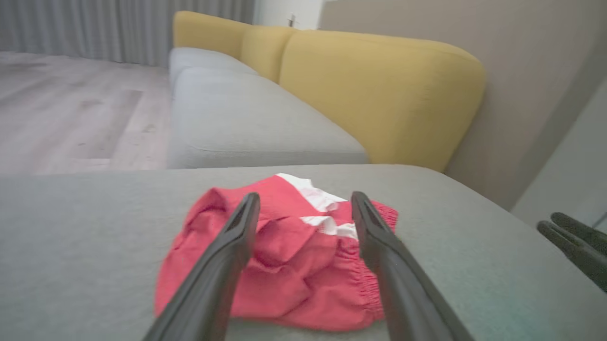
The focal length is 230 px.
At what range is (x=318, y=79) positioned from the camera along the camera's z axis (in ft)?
3.589

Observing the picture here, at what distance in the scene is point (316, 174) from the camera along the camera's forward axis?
421 millimetres

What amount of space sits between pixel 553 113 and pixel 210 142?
935 millimetres

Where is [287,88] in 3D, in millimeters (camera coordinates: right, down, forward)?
(-102, -570, 1424)

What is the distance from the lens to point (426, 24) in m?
0.941

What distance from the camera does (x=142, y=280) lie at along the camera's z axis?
0.183 meters

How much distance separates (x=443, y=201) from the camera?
1.405ft

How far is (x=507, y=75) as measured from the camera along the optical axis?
698 mm

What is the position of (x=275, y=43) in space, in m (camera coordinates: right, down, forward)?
(-0.192, -0.925, 1.548)

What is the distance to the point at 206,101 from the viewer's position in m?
0.739

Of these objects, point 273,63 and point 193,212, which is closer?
point 193,212

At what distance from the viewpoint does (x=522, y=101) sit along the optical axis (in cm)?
66.8

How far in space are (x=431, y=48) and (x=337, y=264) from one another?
717mm

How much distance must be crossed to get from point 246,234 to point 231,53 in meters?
2.814

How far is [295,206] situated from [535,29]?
905 millimetres

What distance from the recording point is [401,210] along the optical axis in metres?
0.360

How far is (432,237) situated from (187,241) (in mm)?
301

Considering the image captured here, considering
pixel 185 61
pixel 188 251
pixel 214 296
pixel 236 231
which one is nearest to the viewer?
pixel 214 296

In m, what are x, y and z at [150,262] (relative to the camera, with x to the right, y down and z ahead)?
(-0.133, 0.072, 0.197)

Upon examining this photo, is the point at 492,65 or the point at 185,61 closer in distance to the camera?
the point at 492,65

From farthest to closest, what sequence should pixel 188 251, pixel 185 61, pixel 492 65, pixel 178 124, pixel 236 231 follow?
pixel 185 61 > pixel 492 65 > pixel 178 124 > pixel 188 251 > pixel 236 231

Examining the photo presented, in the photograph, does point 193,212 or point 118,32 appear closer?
point 193,212

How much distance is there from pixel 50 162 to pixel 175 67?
0.970 metres
